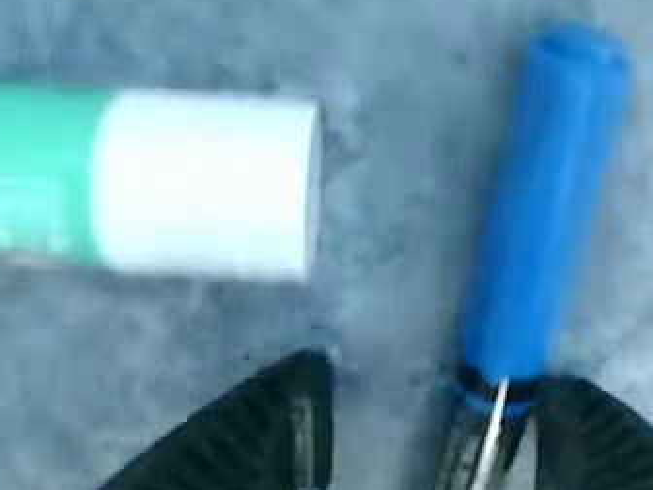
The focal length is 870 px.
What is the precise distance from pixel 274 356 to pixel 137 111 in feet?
0.143

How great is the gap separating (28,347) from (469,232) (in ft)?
0.213

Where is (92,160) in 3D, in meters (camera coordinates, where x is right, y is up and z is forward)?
(-0.026, 0.009, 0.099)

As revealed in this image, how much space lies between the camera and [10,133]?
0.100 meters

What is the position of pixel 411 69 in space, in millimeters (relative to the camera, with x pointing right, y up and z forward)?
(11, 22, 108)

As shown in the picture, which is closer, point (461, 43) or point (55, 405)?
point (461, 43)

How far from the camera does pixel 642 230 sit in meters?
0.114

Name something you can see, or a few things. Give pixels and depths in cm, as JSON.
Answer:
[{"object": "pen", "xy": [539, 195], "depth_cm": 10.6}]

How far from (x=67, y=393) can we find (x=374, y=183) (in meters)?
0.056

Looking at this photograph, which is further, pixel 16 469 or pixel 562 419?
pixel 16 469

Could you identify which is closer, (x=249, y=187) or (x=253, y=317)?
(x=249, y=187)

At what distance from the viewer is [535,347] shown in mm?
117

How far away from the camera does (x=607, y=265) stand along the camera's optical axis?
11.7 centimetres

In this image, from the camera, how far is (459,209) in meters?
0.115

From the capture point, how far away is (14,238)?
0.103 m

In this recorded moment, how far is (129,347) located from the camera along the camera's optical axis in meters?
0.129

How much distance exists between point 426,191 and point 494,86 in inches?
0.65

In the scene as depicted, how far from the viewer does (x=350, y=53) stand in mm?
108
